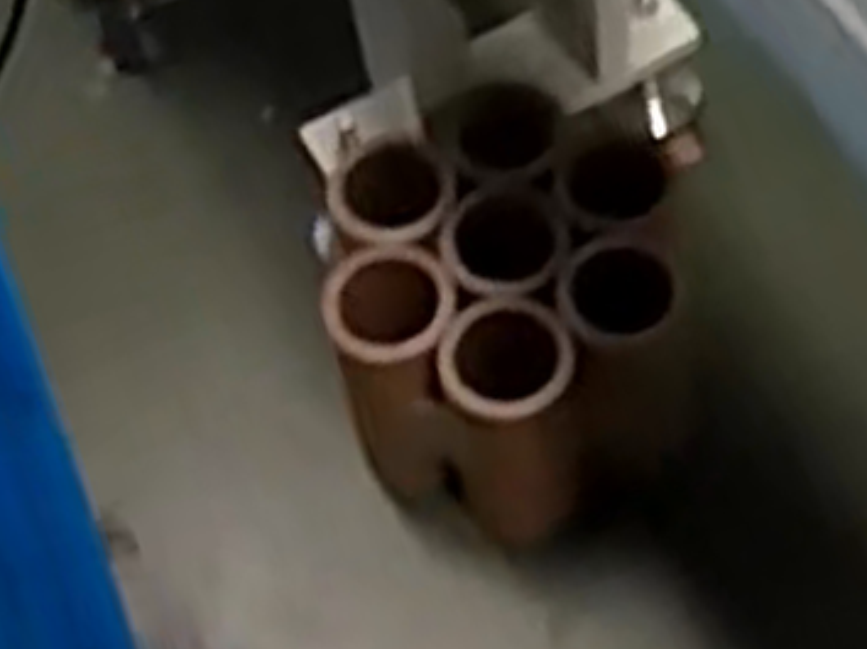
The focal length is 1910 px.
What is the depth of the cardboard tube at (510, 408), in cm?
150.3
